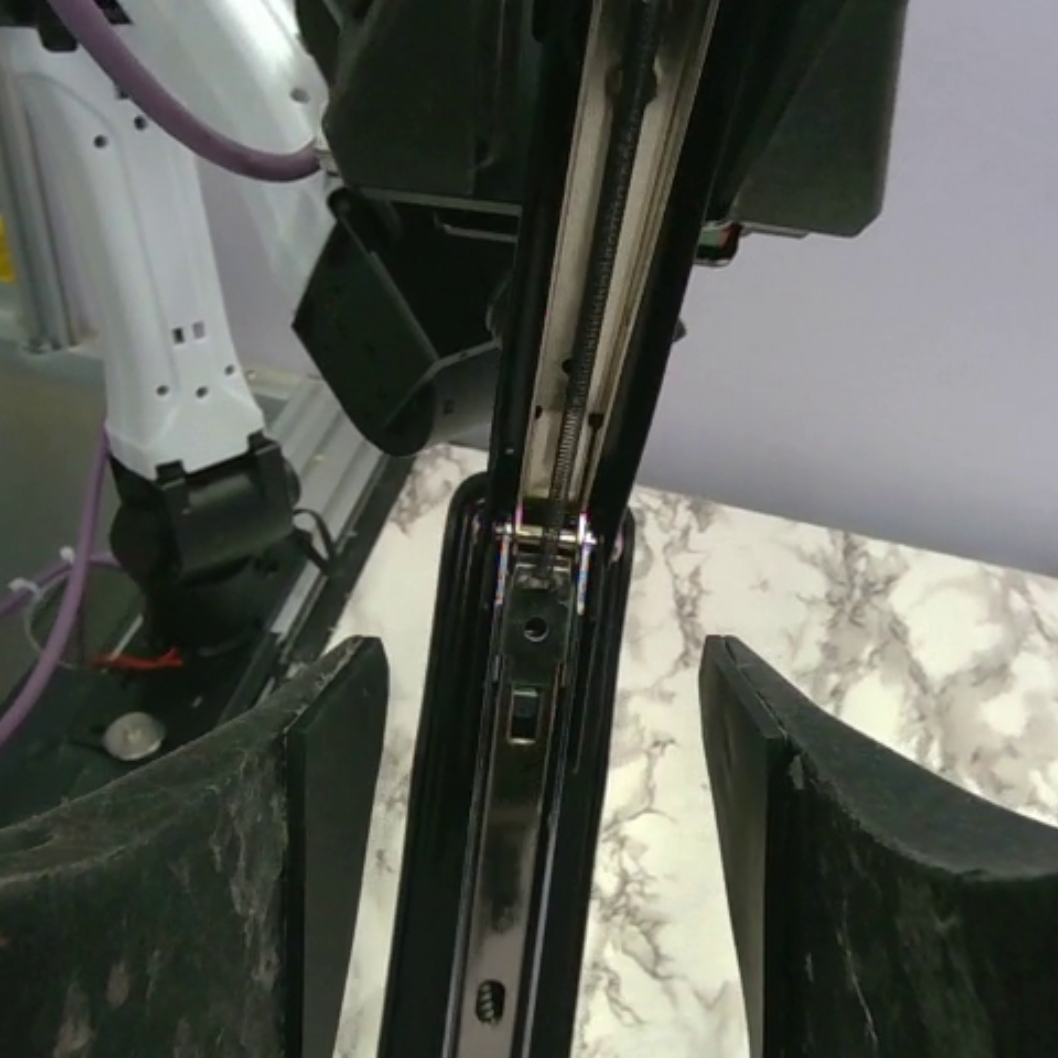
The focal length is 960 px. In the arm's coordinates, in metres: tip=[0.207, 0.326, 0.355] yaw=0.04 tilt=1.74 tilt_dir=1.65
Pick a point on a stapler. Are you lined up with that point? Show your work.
Stapler: pixel (512, 884)
Going straight down, the gripper lands at: (547, 655)
Offset right in the picture ≈ 0.000 m
Offset up in the picture ≈ -0.025 m
Picture right, in the arm's axes = (cos(yaw), sin(yaw)) = (cos(0.04), sin(0.04)) = (0.999, 0.040)
Picture up, in the arm's axes = (-sin(yaw), cos(yaw)) = (-0.040, 0.999)
Move = offset right × picture right + offset up × picture up = 0.000 × (0.999, 0.040) + (-0.025) × (-0.040, 0.999) = (0.001, -0.025) m
Target = tip + move = (0.207, 0.326) + (0.001, -0.025) = (0.208, 0.301) m
Distance to move = √(0.001² + (-0.025)²) = 0.025 m
Lined up (within 0.02 m)? 0.025 ≥ 0.02, so no
